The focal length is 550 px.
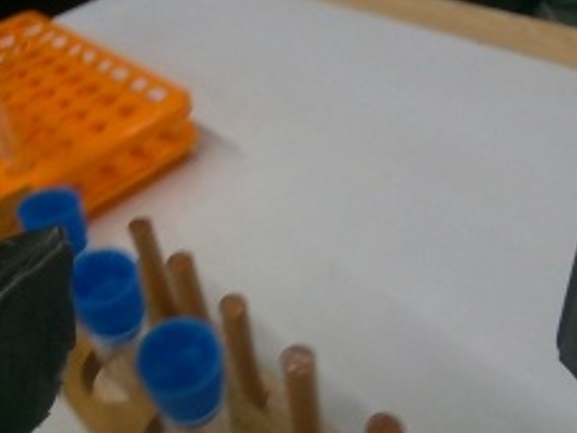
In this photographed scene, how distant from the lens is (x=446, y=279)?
0.267 metres

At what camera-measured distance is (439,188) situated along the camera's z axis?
12.39 inches

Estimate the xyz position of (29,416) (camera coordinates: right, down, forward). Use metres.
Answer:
(-0.035, 0.027, 0.072)

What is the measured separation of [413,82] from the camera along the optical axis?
0.399 metres

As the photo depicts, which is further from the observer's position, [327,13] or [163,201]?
[327,13]

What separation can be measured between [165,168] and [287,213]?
9.5cm

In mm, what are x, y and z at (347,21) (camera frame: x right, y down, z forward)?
(52, -171, 486)

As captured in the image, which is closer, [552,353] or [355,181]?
[552,353]

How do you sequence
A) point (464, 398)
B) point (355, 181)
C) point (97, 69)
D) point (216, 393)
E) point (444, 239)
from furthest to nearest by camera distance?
point (97, 69) > point (355, 181) > point (444, 239) > point (464, 398) > point (216, 393)

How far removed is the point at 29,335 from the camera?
2.81 inches

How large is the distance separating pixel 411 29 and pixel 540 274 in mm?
269

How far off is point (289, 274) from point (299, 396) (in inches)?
4.67

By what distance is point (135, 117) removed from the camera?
0.315 m

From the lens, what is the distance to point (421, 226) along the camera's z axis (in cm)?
29.5

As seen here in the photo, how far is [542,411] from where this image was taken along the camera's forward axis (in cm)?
21.6

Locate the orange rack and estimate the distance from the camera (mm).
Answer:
[67,97], 348 mm

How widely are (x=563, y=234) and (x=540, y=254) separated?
0.019 metres

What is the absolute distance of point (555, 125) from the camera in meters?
0.345
